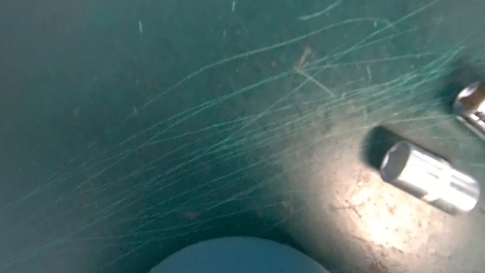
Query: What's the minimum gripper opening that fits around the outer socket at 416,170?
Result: 12 millimetres
